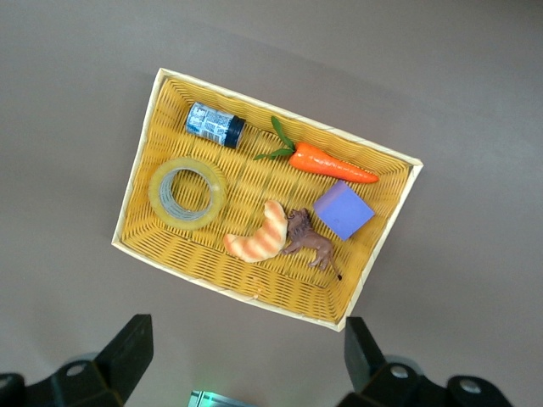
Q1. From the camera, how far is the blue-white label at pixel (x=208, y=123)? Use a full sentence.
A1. The depth of the blue-white label at pixel (x=208, y=123) is 46.9 cm.

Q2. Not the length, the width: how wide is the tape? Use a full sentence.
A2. The true width of the tape is 11.5 cm.

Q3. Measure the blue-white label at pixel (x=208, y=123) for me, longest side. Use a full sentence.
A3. At its longest, the blue-white label at pixel (x=208, y=123) measures roughly 5.8 cm.

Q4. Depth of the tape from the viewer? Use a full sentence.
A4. The tape sits 50.6 cm from the camera.

